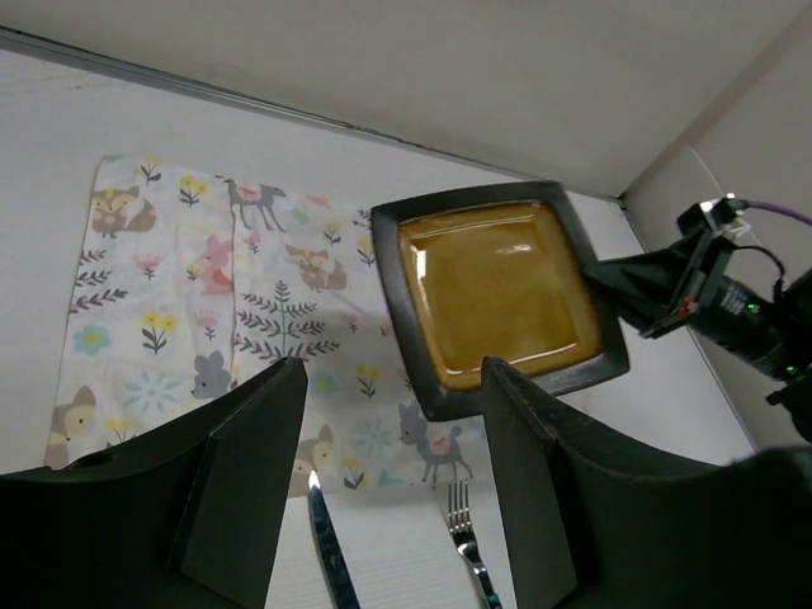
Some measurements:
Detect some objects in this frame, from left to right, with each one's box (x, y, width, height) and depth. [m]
animal print cloth: [46, 156, 444, 340]; 0.460 m
table knife: [308, 471, 52, 138]; 0.383 m
silver fork: [448, 480, 54, 129]; 0.457 m

